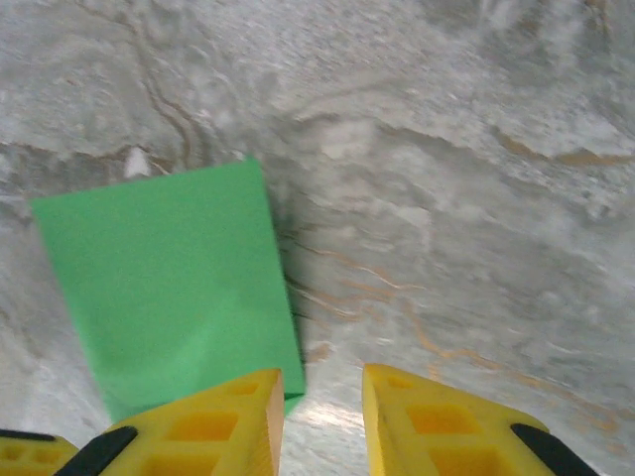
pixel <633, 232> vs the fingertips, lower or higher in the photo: Higher.
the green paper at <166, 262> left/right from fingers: 6.3 centimetres to the left.
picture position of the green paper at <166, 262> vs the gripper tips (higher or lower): Higher.
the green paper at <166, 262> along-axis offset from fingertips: 6.9 centimetres.
